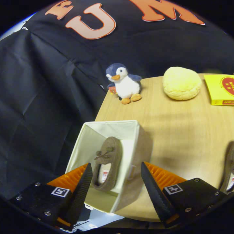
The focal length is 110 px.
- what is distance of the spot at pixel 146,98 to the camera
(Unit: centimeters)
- Roughly 50.0 centimeters.
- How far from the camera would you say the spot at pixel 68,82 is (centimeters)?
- 77.5 centimeters or so.
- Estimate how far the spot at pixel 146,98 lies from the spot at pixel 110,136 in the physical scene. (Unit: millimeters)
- approx 276 millimeters
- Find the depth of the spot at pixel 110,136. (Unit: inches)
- 15.2 inches or so.
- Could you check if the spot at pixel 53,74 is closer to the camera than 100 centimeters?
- yes
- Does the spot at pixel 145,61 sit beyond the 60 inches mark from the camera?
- no
